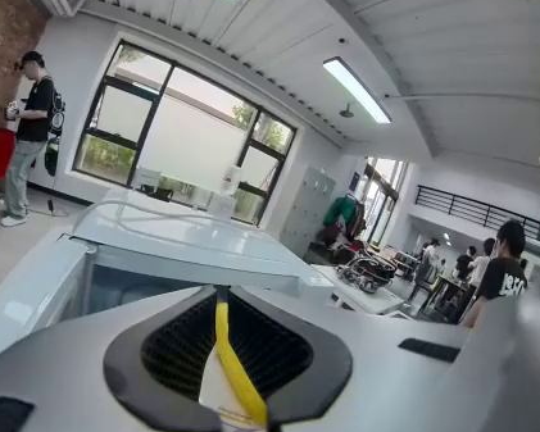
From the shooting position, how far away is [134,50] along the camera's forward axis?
1.807 meters

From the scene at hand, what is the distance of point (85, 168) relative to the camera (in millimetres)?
2016

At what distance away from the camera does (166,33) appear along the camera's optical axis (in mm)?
1715

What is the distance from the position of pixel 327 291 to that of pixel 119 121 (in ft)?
10.707

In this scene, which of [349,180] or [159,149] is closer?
[159,149]

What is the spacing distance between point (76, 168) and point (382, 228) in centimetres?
849.4

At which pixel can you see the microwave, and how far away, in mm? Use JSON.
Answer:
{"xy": [169, 241], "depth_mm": 251}

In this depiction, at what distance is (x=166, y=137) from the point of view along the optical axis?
8.421ft

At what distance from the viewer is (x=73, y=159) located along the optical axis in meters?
1.810

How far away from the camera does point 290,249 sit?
3848 mm

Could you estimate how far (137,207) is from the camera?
0.282m

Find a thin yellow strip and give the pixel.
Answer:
(240, 374)

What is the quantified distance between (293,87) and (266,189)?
196.3 cm

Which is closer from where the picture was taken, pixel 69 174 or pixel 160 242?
pixel 160 242

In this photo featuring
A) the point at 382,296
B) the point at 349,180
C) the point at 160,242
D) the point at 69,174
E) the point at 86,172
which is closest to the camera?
the point at 160,242

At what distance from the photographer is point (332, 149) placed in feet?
13.448

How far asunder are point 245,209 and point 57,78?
12.741ft

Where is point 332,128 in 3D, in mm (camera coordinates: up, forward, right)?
(1755, 3823, 1362)

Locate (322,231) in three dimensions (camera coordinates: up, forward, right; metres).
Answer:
(-0.357, 4.538, 1.200)
